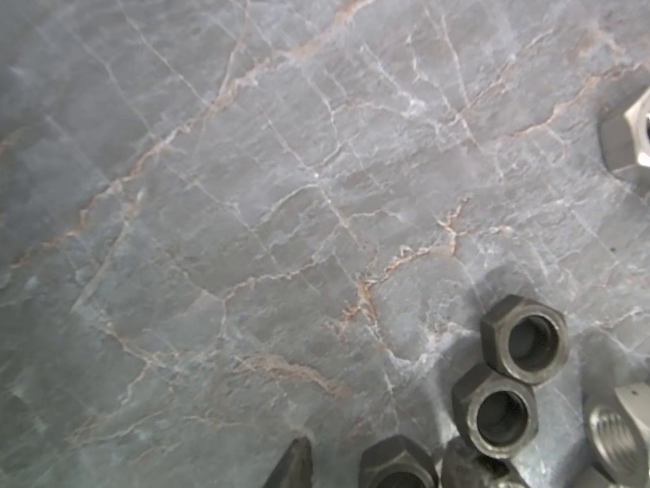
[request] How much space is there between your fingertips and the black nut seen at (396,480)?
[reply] Around 0.9 cm.
